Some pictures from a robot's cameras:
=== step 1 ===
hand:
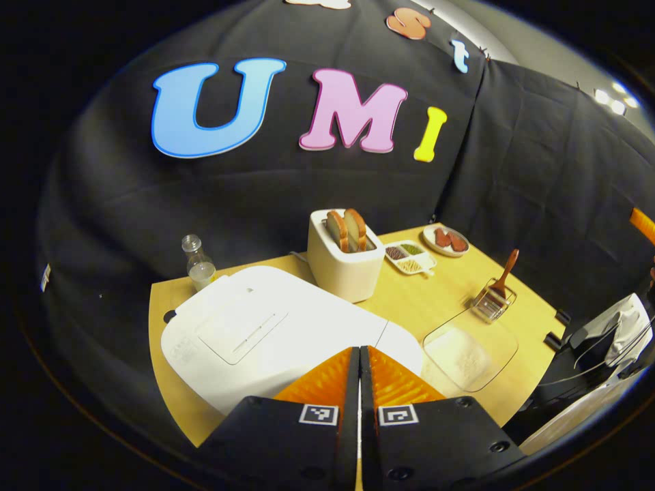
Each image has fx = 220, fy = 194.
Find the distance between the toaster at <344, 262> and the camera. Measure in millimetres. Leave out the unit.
427
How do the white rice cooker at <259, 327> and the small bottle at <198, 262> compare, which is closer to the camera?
white rice cooker
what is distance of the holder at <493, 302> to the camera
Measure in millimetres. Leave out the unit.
445
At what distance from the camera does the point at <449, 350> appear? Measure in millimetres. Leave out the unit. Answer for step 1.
385
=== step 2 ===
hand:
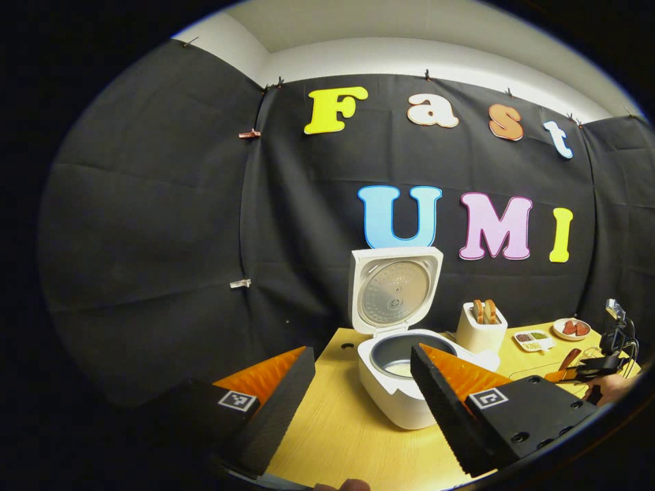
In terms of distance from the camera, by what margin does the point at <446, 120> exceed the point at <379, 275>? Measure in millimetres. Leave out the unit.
221
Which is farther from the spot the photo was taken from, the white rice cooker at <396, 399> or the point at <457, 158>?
point at <457, 158>
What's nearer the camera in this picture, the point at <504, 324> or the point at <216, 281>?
point at <504, 324>
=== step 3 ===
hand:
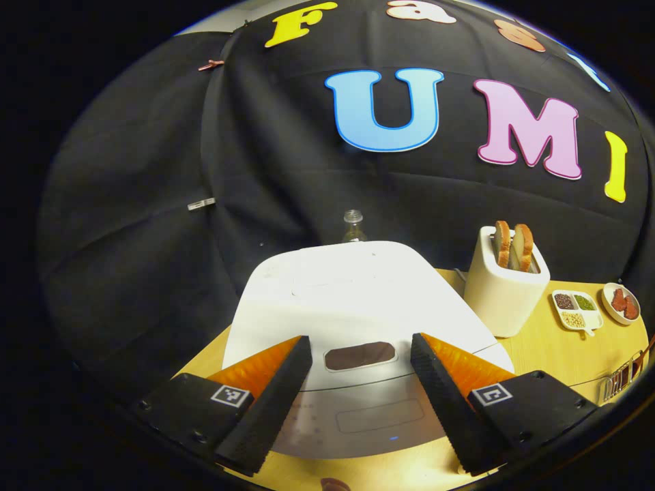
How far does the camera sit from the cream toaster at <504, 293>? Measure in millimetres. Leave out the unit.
256
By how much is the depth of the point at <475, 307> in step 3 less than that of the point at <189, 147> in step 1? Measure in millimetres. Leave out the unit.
60
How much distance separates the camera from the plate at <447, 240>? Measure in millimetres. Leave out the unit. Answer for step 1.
798
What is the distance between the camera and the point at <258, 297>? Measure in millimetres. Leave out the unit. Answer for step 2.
906
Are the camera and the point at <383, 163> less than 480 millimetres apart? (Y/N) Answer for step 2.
N
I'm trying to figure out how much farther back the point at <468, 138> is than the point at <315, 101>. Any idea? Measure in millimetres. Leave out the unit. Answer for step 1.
302
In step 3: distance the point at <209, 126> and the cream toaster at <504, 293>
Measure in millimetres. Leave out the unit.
1012
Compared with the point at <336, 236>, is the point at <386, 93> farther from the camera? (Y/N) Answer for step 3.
N
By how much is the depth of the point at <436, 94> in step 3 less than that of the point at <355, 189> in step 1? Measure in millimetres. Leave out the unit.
331
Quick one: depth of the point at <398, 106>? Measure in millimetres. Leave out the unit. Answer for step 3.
435
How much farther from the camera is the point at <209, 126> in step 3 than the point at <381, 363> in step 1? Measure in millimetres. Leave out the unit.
524
